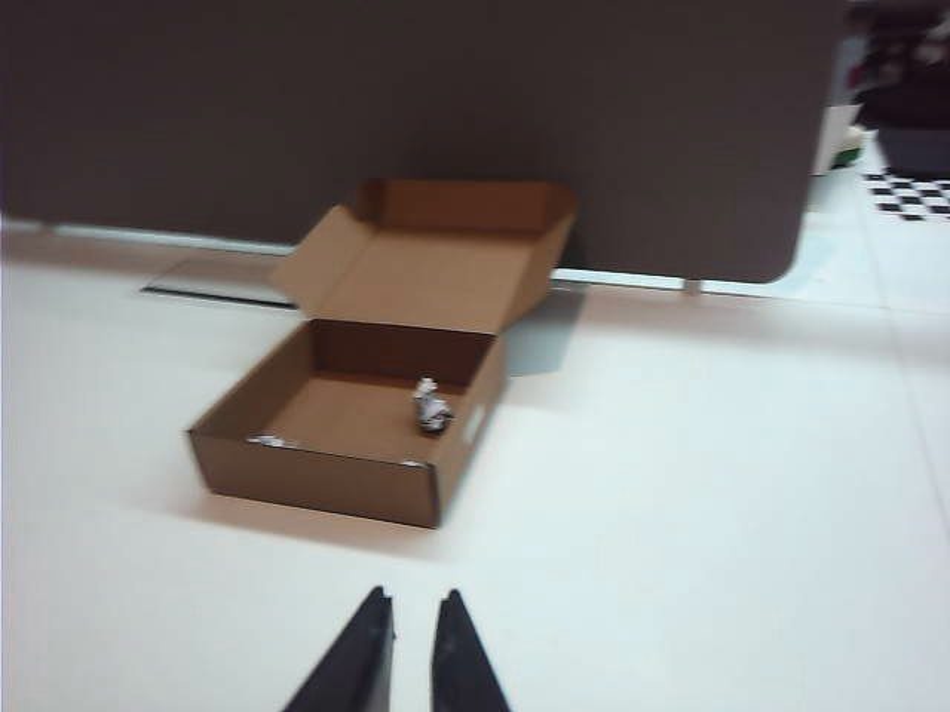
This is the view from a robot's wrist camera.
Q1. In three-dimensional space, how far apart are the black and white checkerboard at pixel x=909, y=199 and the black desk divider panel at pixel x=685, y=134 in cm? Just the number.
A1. 49.2

